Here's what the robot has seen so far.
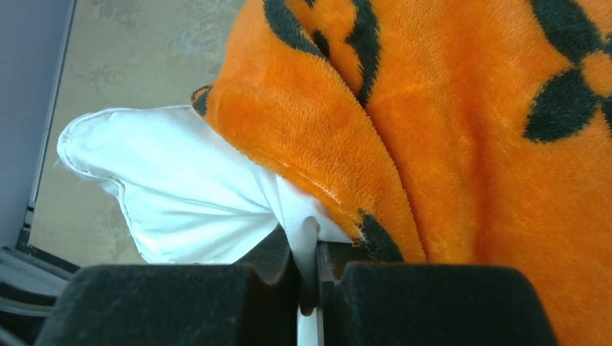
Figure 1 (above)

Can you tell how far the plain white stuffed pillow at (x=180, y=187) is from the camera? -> The plain white stuffed pillow at (x=180, y=187) is at a depth of 15.6 centimetres.
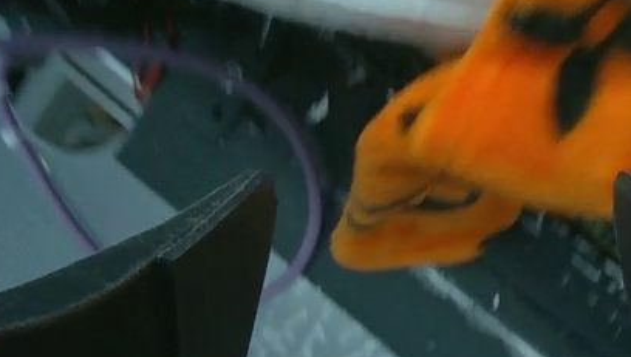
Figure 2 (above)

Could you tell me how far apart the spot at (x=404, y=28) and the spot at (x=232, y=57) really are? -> Going straight from the spot at (x=404, y=28) to the spot at (x=232, y=57) covers 19.9 centimetres.
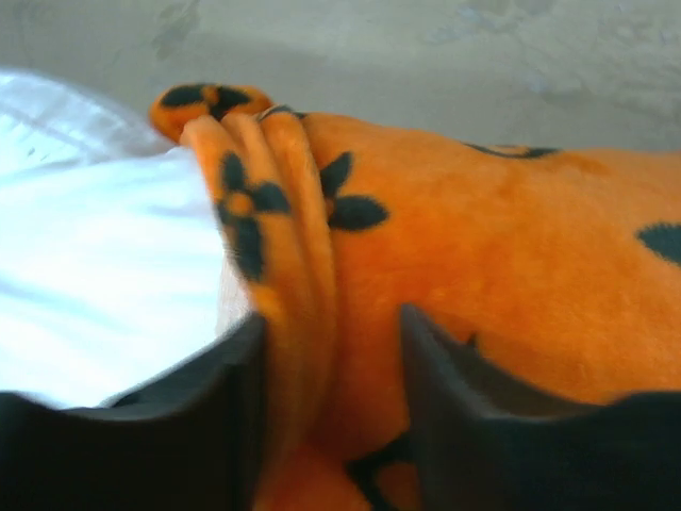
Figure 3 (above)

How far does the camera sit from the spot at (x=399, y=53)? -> The distance from the camera to the spot at (x=399, y=53) is 37.4 centimetres.
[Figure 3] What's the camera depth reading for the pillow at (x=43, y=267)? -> The pillow at (x=43, y=267) appears at a camera distance of 19.9 centimetres.
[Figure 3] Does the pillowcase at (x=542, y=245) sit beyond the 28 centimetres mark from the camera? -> No.
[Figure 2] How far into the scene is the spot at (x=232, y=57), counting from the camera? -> The spot at (x=232, y=57) has a depth from the camera of 37.5 centimetres.
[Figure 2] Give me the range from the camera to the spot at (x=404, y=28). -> The spot at (x=404, y=28) has a depth from the camera of 18.9 centimetres.
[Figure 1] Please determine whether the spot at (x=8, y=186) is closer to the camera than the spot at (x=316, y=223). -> No.
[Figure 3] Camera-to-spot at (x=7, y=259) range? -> Along the camera's viewing axis, the spot at (x=7, y=259) is 20.6 centimetres out.
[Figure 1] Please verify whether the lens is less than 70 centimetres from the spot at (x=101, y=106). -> Yes.
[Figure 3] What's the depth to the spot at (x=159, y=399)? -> The spot at (x=159, y=399) lies at roughly 7.1 centimetres from the camera.
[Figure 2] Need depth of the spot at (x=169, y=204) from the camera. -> From where the picture was taken, the spot at (x=169, y=204) is about 40.5 centimetres away.
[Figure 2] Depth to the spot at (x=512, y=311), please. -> The spot at (x=512, y=311) sits 34.3 centimetres from the camera.
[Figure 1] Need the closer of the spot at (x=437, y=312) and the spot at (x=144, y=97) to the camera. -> The spot at (x=437, y=312) and the spot at (x=144, y=97) differ in depth, and the closer of them is the spot at (x=437, y=312).
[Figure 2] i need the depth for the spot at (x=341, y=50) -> The spot at (x=341, y=50) is at a depth of 35.4 centimetres.
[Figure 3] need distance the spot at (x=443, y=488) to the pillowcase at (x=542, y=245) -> The distance separating the spot at (x=443, y=488) and the pillowcase at (x=542, y=245) is roughly 10.0 centimetres.
